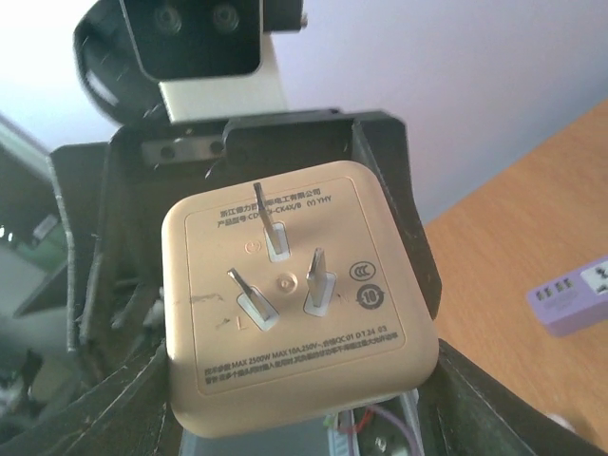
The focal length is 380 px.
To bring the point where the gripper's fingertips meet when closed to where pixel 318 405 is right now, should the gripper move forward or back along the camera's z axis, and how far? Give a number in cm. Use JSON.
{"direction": "back", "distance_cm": 2.2}

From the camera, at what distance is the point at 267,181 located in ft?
0.315

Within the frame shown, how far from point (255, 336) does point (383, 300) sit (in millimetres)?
28

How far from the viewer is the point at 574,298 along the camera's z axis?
1.291ft

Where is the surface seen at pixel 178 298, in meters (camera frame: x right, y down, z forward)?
(-0.028, 0.017, 0.084)

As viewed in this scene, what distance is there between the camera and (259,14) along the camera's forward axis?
12.5 centimetres

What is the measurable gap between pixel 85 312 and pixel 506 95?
28.35 inches

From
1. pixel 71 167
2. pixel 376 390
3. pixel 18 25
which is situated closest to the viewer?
pixel 376 390

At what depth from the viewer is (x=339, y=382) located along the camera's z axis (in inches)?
2.93

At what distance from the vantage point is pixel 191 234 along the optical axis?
0.298 ft

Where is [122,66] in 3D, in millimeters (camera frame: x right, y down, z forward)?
(-93, -82, 193)

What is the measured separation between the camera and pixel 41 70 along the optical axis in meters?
0.607

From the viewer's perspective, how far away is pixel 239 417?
2.88 inches

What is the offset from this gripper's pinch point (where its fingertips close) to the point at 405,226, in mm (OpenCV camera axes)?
(30, -33, 16)

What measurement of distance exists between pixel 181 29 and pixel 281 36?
51.3cm

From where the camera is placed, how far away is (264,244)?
0.088m

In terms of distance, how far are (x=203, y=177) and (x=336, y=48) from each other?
0.516 m

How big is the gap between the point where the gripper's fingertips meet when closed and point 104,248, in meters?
0.062

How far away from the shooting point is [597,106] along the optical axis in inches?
23.21

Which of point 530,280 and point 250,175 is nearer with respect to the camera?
point 250,175

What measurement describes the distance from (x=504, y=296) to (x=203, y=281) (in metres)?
0.502

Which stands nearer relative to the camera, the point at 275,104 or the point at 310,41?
the point at 275,104

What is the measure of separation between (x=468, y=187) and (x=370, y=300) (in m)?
0.719

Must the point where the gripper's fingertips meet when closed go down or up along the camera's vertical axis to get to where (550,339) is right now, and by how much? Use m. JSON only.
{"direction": "down", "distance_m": 0.095}

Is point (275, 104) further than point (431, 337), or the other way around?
point (275, 104)

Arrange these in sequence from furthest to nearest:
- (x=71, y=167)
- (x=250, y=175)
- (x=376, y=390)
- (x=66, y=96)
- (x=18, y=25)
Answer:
(x=66, y=96), (x=18, y=25), (x=250, y=175), (x=71, y=167), (x=376, y=390)

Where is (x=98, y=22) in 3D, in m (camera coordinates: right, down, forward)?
(-0.099, -0.099, 0.180)
